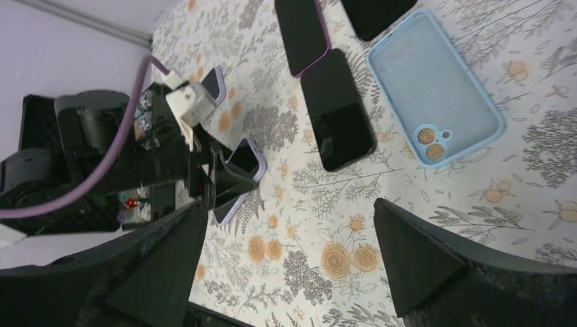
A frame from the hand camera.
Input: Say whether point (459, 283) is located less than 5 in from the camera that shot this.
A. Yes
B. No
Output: A
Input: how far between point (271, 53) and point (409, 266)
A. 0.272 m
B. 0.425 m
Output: B
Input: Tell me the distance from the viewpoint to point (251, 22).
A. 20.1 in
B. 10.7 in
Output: A
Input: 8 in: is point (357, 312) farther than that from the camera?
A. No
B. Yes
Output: B
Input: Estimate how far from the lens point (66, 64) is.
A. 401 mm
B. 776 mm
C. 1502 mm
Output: B
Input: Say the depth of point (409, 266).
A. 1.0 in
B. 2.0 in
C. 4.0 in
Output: C
